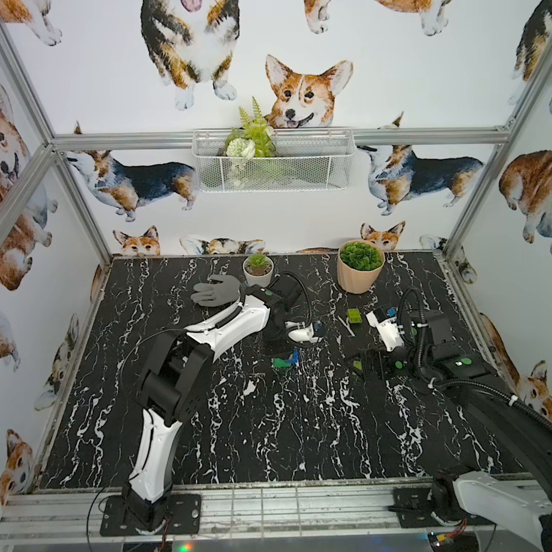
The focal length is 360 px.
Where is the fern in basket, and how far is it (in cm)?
(251, 148), 83.4 cm
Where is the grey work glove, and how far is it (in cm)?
(222, 289), 112.3 cm
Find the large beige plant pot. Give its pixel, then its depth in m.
(360, 262), 1.067 m
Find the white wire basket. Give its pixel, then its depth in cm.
(305, 158), 86.0 cm
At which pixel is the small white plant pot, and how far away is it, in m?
(258, 269), 1.095 m
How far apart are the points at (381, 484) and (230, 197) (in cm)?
86.4
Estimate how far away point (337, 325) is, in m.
1.055
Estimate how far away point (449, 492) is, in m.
0.665
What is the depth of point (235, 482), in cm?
79.8
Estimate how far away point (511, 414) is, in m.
0.511
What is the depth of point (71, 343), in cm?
105.6
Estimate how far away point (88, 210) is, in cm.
110.9
